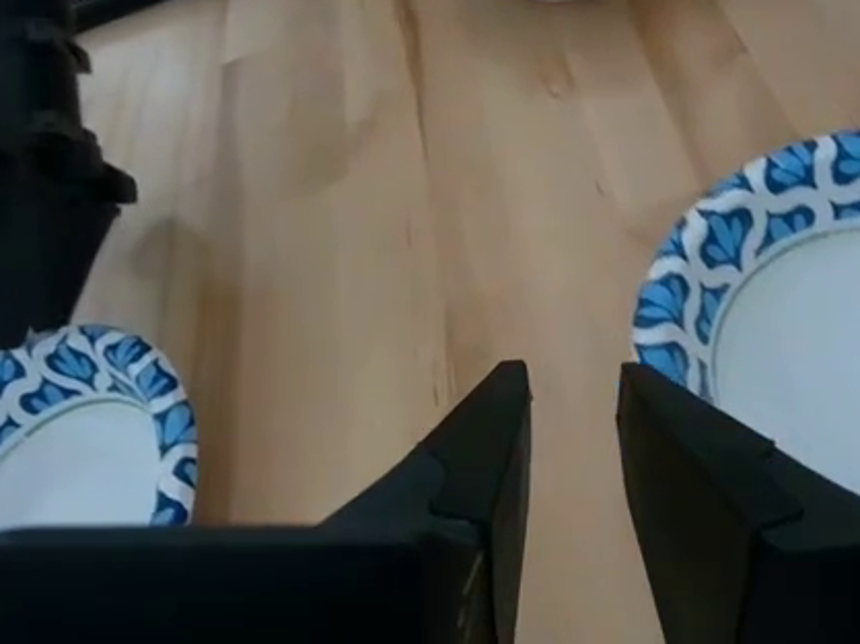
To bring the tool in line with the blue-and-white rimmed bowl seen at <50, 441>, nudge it left.
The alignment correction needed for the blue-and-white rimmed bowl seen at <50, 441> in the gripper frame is 9.7 in left and 5.1 in down.
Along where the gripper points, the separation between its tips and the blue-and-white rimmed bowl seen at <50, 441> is 7.1 in.
